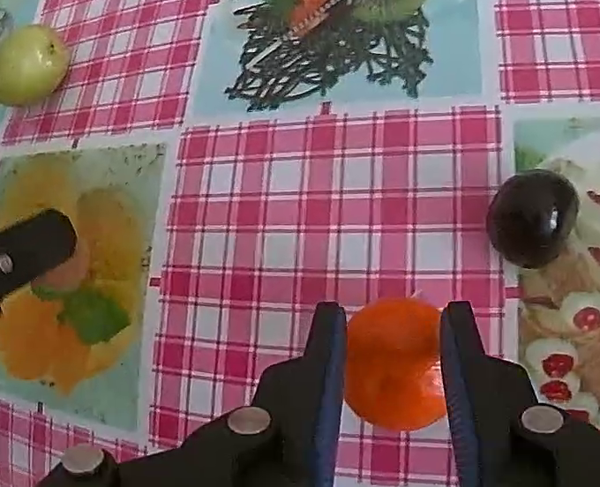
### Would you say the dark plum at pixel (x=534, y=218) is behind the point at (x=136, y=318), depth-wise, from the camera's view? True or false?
False.

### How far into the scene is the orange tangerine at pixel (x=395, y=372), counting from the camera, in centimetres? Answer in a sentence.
In this image, the depth of the orange tangerine at pixel (x=395, y=372) is roughly 12.2cm.

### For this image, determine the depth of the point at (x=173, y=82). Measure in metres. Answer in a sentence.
From the viewpoint of this photo, the point at (x=173, y=82) is 0.218m away.

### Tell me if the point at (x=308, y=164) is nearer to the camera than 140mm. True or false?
False.

